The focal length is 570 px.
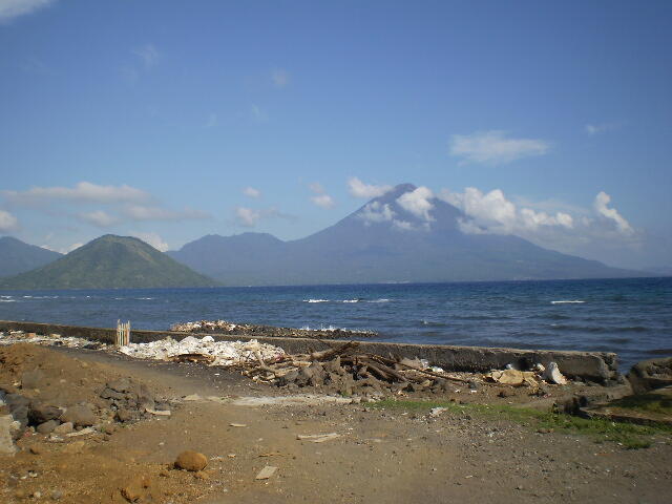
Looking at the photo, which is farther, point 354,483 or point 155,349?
point 155,349

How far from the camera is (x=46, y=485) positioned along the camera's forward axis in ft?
16.7

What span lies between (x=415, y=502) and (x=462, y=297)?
55.2 m

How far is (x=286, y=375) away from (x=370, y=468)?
567 centimetres

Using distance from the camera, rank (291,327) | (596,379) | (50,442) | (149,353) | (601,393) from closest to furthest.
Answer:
(50,442) < (601,393) < (596,379) < (149,353) < (291,327)

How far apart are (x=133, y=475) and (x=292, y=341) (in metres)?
10.3

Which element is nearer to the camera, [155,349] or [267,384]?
[267,384]

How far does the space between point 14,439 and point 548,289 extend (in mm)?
80254

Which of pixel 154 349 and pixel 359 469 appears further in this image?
pixel 154 349

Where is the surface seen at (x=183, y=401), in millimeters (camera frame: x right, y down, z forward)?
(-2437, 2387, 9156)

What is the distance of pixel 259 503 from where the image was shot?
485cm

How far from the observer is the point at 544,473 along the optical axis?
212 inches

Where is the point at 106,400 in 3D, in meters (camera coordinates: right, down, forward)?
(-3.28, 2.12, 8.20)

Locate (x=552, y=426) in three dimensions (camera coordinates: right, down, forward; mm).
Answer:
(2625, 2116, 6949)

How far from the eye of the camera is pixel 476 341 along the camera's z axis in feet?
66.7

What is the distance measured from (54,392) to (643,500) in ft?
24.1

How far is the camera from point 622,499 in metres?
4.73

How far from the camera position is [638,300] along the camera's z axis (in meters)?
42.0

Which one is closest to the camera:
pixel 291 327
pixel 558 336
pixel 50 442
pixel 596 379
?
pixel 50 442

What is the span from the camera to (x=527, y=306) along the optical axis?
4069 cm

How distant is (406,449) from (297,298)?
6577 cm

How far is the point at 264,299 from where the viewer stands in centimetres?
7075

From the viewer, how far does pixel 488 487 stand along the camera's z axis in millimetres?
5094
